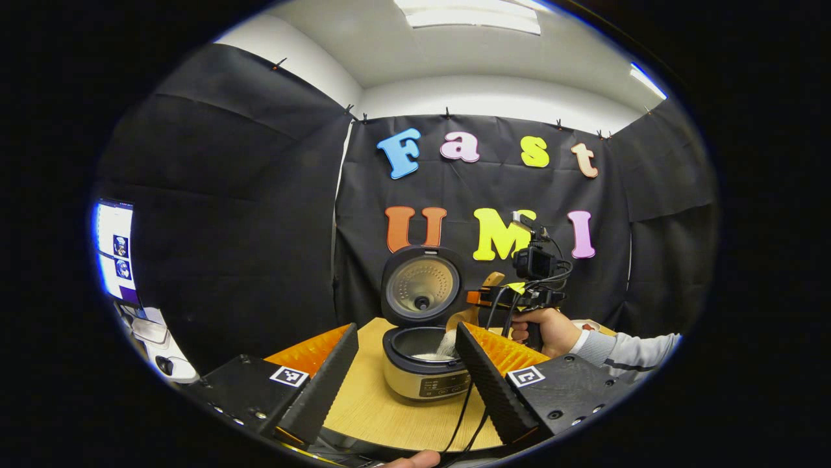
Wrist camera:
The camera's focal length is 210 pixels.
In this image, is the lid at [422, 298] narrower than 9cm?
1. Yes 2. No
2. No
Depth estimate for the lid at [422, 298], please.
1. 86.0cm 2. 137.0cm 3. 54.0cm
3. 54.0cm
